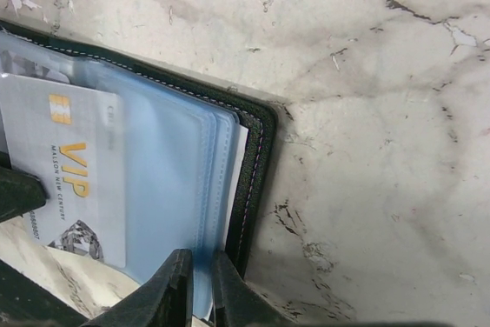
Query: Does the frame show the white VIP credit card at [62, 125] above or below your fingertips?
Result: Above.
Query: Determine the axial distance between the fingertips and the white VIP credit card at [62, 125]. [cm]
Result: About 4.6 cm.
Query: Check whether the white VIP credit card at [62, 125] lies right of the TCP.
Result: No.
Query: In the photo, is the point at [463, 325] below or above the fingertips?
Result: Below.
